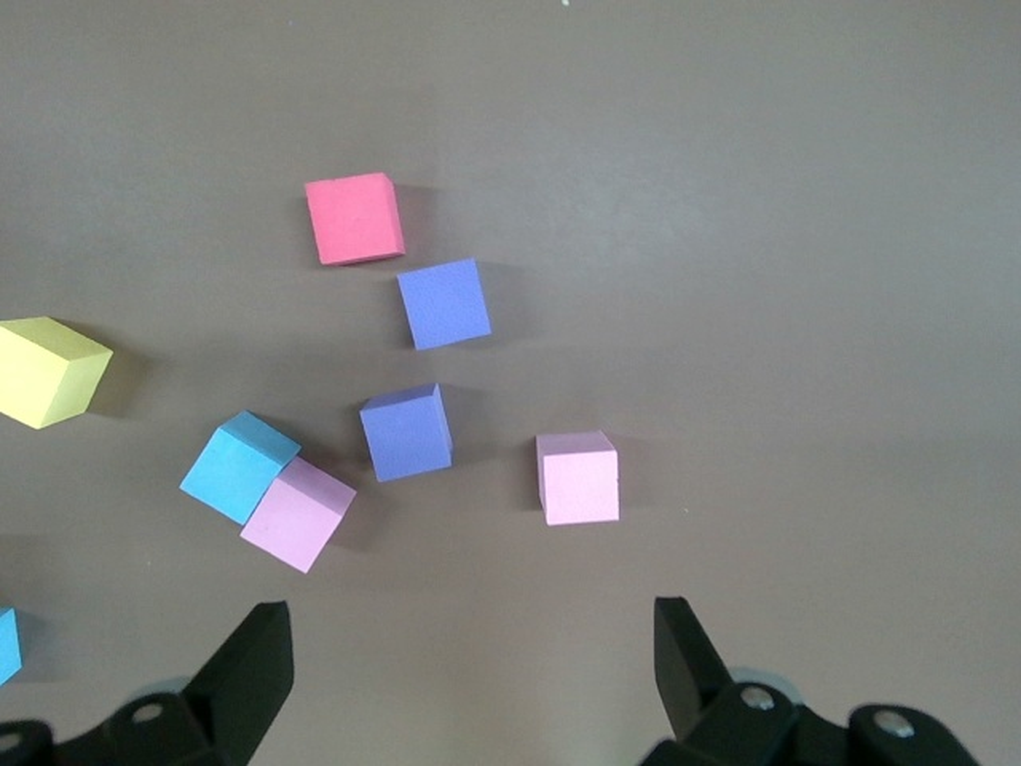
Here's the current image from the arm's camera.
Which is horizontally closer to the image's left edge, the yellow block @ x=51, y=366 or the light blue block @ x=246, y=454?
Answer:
The yellow block.
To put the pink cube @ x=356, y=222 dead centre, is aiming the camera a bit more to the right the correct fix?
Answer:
No.
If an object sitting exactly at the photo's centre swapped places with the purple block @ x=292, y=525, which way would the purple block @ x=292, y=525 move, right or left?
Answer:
Right.
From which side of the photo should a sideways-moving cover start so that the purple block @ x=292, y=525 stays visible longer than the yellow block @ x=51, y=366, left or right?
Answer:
Left.
